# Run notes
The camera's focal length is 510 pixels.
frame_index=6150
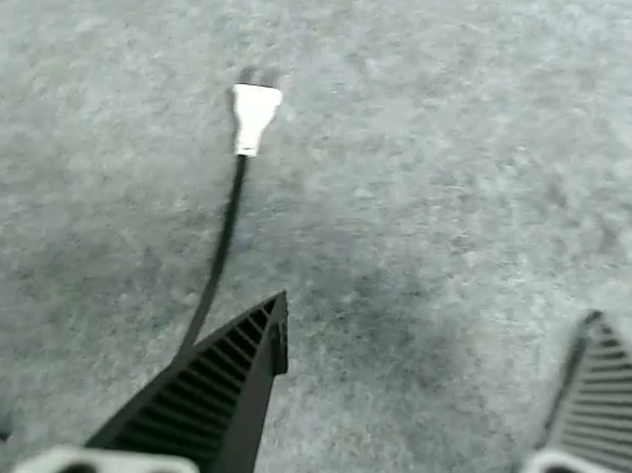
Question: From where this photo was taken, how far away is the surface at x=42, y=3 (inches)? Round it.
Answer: 13 inches

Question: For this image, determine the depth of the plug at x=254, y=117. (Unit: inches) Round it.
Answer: 11 inches

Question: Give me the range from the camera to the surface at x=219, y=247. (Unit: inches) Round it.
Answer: 10 inches

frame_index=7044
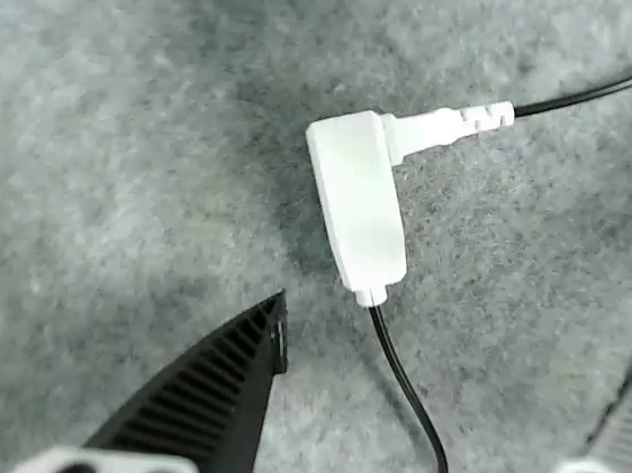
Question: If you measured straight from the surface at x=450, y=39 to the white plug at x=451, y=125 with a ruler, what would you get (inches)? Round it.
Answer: 1 inch

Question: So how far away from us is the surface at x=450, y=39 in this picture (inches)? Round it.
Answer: 6 inches

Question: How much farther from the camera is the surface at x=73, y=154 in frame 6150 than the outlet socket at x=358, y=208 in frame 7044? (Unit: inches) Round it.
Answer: 6 inches

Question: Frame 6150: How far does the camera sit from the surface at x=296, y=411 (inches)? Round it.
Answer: 9 inches

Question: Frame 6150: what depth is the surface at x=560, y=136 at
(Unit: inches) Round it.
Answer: 11 inches

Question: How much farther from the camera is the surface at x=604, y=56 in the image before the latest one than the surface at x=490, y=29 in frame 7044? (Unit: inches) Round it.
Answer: 5 inches

